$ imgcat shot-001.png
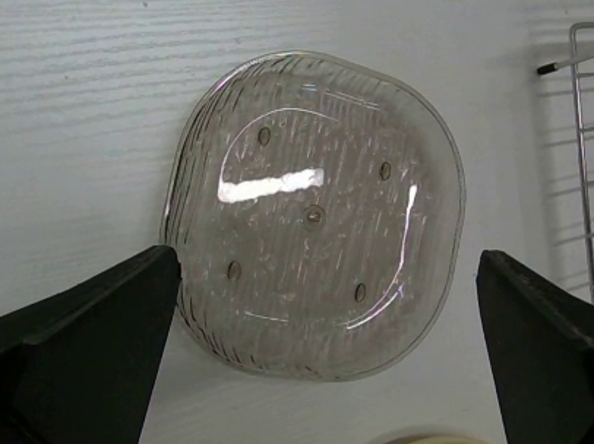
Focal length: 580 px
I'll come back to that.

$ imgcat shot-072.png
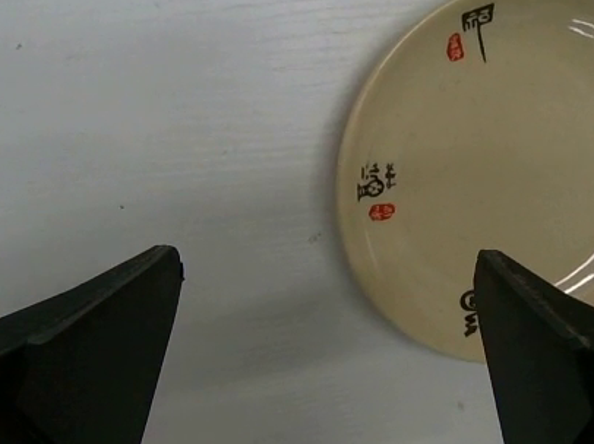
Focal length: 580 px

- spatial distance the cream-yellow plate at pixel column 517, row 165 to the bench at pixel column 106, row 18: 16.4 centimeters.
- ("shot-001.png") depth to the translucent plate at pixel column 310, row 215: 27.5 centimeters.
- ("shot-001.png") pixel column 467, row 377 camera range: 31.7 centimeters.
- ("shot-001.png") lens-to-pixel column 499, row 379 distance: 12.6 centimeters.
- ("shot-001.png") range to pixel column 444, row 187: 29.9 centimeters.
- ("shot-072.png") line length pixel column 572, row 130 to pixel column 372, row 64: 8.8 centimeters.
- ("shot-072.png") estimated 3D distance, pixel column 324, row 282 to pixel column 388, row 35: 9.9 centimeters.
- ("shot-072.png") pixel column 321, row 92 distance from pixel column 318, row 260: 6.6 centimeters.
